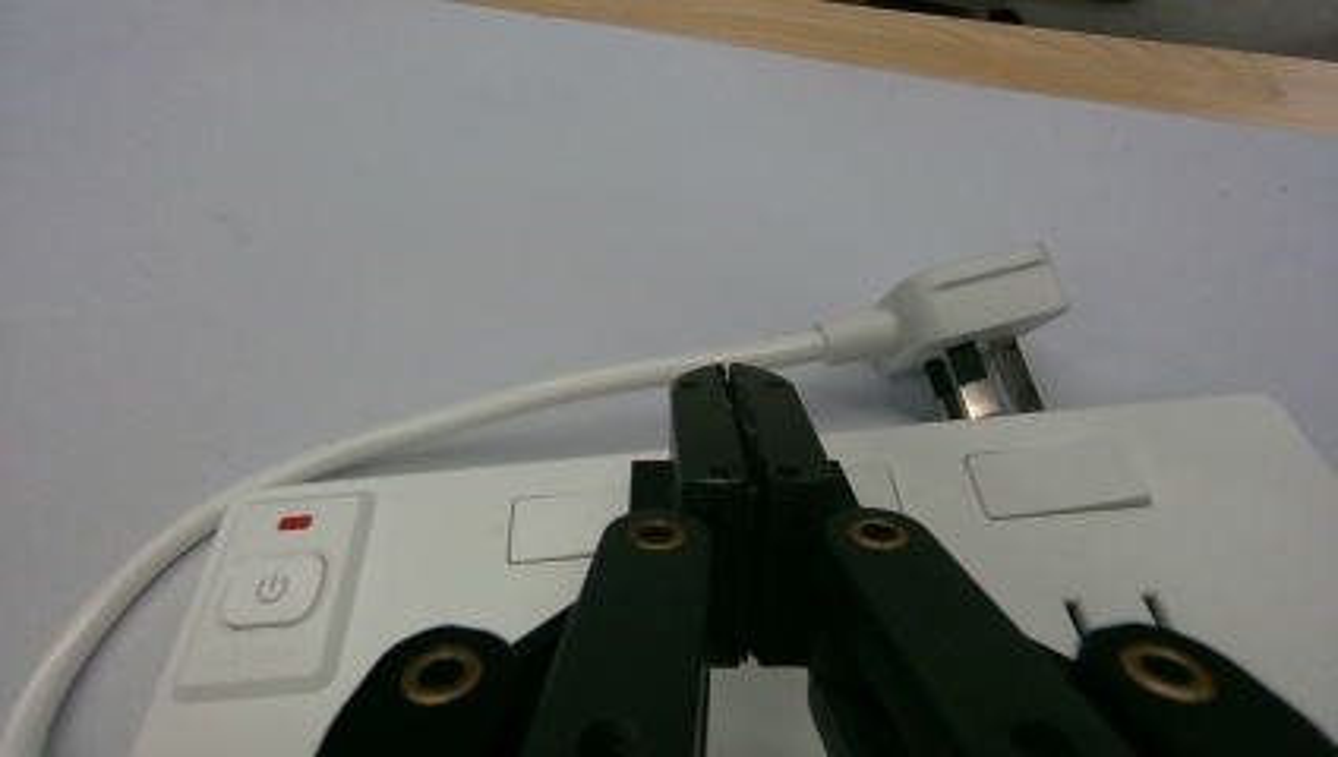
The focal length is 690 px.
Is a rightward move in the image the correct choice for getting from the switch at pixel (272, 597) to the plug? yes
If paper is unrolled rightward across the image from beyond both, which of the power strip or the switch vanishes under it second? the power strip
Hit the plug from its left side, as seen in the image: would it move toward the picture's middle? no
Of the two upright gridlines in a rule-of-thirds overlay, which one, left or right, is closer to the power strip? right
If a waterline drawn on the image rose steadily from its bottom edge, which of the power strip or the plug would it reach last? the plug
